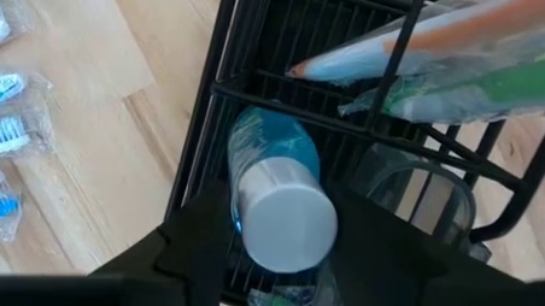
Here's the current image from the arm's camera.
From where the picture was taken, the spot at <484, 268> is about 2.6 in away.
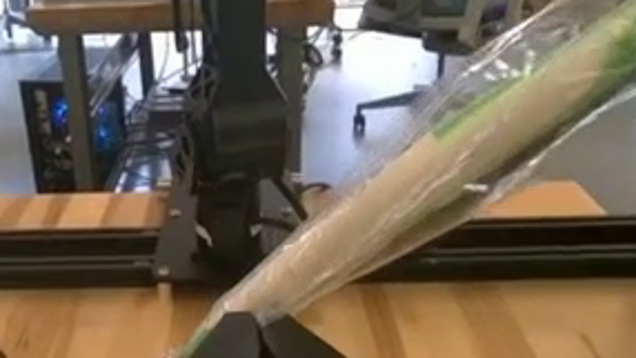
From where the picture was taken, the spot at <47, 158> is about 90.8 in away.
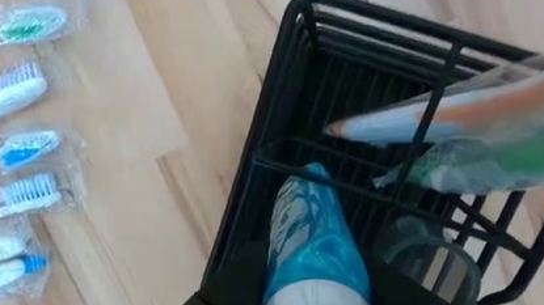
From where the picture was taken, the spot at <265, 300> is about 3.1 in away.
